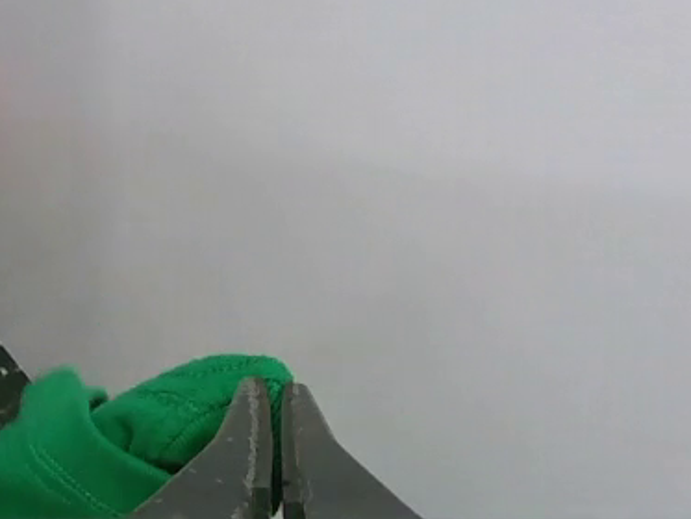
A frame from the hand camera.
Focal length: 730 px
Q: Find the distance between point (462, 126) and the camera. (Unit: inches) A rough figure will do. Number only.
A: 20
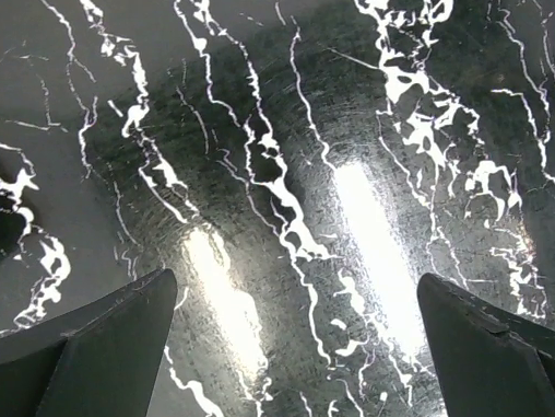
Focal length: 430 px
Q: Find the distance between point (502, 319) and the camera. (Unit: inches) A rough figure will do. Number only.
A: 4
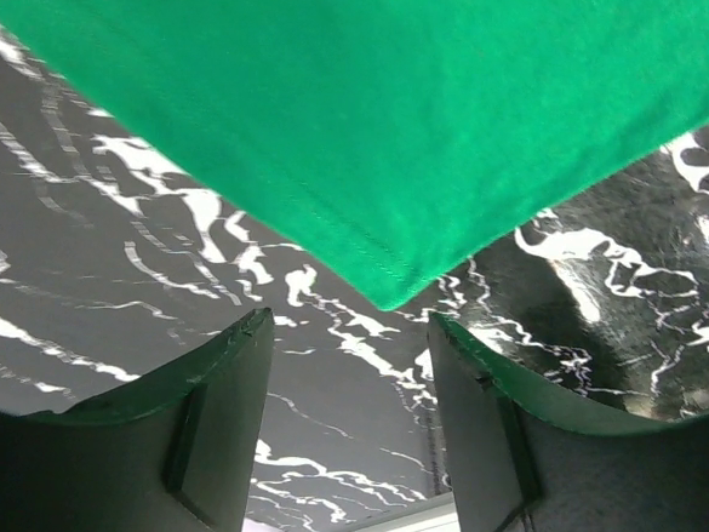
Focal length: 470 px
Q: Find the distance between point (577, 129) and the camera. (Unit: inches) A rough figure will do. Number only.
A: 6
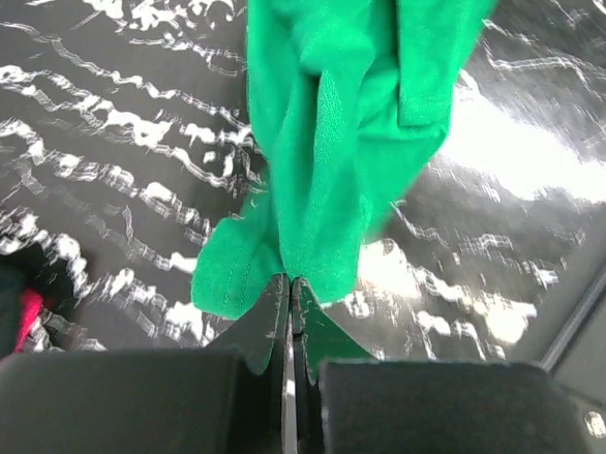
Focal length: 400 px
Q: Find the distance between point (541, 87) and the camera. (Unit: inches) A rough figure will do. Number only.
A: 13
